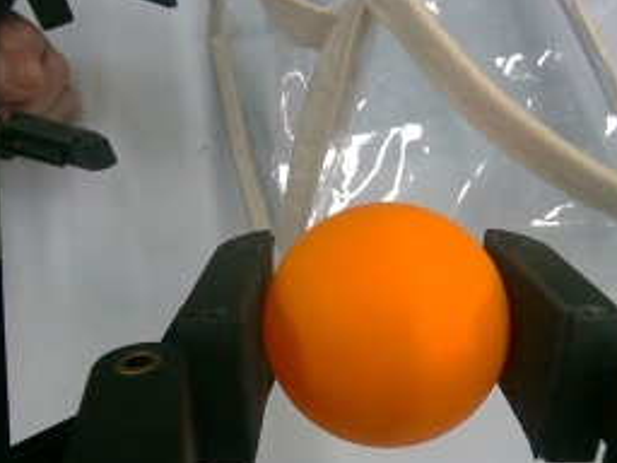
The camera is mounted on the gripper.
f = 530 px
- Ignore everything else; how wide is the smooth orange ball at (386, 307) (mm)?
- 43 mm
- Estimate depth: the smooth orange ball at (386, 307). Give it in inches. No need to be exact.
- 3 in
